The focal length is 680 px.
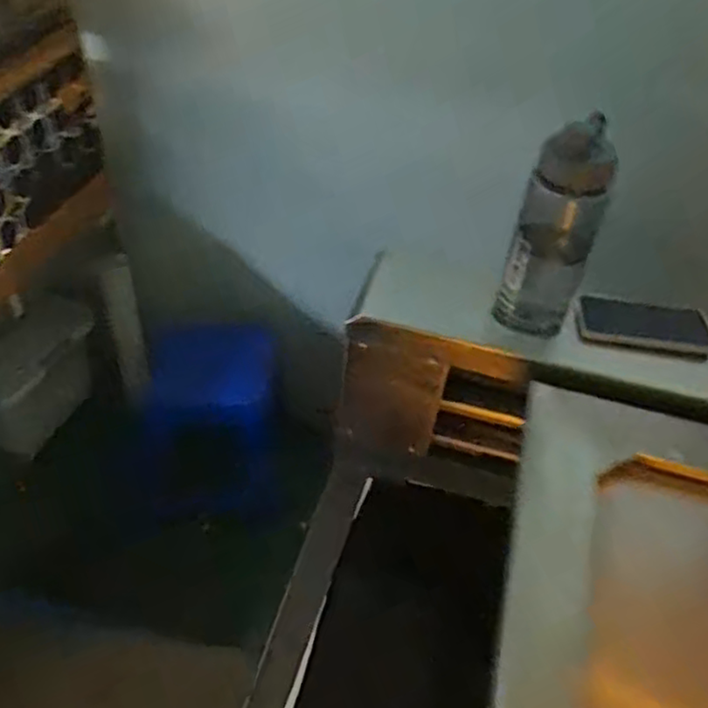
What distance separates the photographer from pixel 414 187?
1.784 meters

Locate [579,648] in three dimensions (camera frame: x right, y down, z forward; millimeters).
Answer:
(221, 289, 667)

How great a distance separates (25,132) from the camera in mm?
1376

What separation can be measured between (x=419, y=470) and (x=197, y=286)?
948 millimetres

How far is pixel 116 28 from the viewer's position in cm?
139.2

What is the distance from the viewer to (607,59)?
152.0cm

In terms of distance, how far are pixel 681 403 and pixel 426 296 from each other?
0.381 m

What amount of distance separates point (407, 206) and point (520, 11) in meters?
0.537

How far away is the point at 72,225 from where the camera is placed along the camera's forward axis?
1.459 metres

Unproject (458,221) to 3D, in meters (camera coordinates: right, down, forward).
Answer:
(0.282, -0.356, 1.834)

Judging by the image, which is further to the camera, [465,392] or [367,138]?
[367,138]

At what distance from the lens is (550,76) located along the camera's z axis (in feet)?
5.162

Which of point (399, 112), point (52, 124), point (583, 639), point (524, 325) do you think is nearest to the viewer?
point (583, 639)

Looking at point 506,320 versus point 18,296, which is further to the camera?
point 18,296

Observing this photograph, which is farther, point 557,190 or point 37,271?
point 37,271

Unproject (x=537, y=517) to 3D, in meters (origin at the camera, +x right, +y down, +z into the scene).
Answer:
(0.190, 0.169, 0.706)

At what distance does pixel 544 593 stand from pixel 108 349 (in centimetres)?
133.5

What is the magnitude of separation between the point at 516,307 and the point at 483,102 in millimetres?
924

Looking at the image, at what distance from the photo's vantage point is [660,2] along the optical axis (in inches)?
56.26

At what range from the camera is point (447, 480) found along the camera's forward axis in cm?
100.5

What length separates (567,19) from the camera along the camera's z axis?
1.475 metres

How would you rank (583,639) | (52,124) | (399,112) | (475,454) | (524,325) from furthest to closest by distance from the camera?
(399,112), (52,124), (475,454), (524,325), (583,639)

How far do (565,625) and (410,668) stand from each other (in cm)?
29.0
